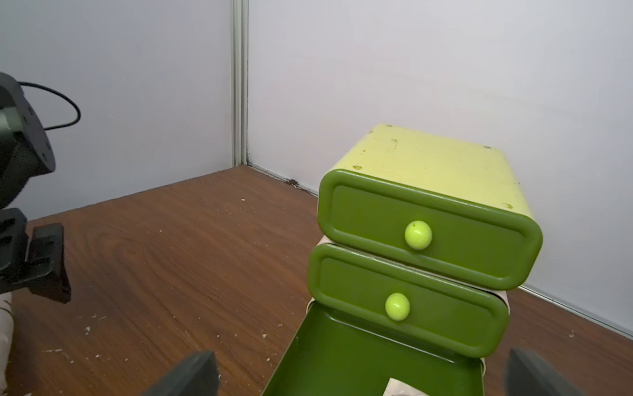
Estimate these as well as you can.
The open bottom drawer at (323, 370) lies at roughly 37.0cm from the camera.
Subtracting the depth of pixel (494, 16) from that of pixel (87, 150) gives 18.1cm.
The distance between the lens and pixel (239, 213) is 70.7cm.
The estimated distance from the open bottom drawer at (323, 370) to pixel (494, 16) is 54.2cm.
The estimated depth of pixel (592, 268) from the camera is 47.7cm.
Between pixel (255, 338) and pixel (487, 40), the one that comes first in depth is pixel (255, 338).
